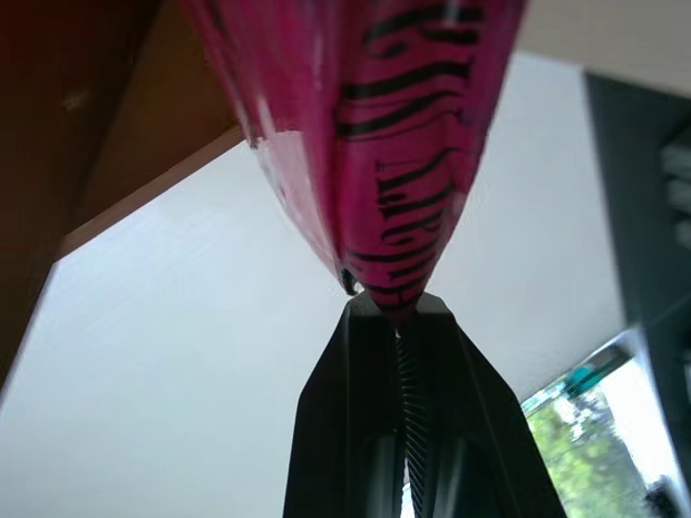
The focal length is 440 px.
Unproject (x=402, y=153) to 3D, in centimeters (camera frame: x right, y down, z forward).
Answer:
(0.8, -1.4, 5.7)

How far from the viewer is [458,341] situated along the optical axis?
0.073 metres

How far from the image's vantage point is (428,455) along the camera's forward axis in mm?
67

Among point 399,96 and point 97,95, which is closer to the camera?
point 399,96

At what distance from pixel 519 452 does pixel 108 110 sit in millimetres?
195

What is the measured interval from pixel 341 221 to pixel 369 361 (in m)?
0.023

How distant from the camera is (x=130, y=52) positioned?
0.187 metres

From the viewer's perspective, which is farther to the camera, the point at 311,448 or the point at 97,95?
the point at 97,95

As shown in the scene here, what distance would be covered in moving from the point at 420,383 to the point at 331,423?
1.5cm

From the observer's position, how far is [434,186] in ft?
0.198

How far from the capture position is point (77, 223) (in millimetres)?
179

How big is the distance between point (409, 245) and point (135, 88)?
16.8 cm

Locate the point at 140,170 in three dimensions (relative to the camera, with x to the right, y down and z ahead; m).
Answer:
(-0.086, -0.037, 0.184)

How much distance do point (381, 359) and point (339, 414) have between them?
0.037ft

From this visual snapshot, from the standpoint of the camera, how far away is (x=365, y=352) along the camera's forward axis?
0.071 m

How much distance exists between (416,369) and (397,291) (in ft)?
0.042

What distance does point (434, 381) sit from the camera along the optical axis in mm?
67

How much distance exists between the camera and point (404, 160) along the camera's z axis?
0.189 feet

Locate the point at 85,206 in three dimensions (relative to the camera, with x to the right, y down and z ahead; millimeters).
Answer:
(-108, -22, 180)

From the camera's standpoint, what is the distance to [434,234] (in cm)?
6.7

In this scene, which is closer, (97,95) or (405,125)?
(405,125)
